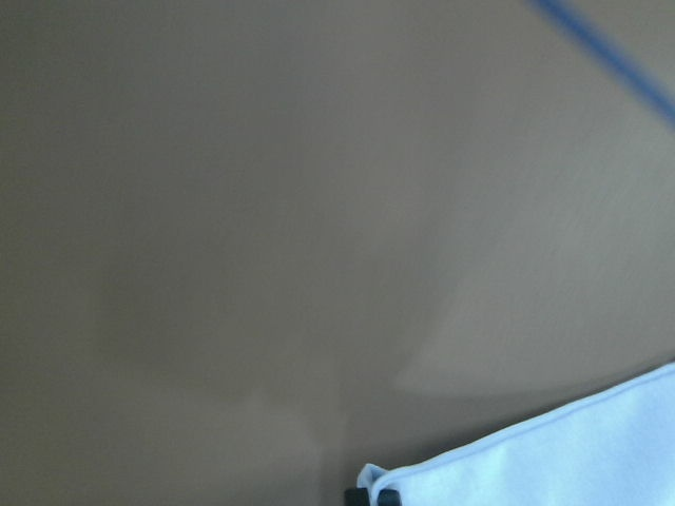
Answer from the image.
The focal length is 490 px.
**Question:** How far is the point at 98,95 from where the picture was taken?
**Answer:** About 19.2cm.

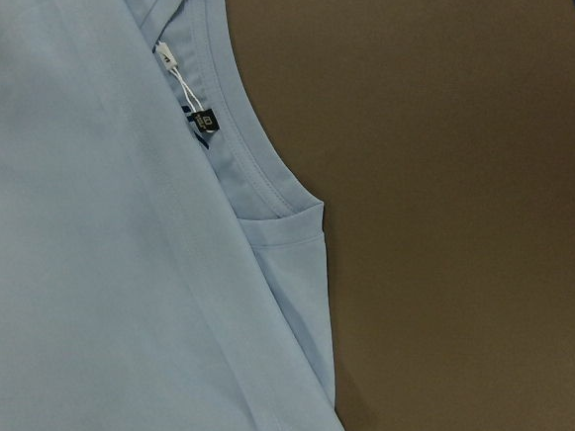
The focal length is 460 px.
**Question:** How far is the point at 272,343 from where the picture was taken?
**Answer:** About 29.2cm.

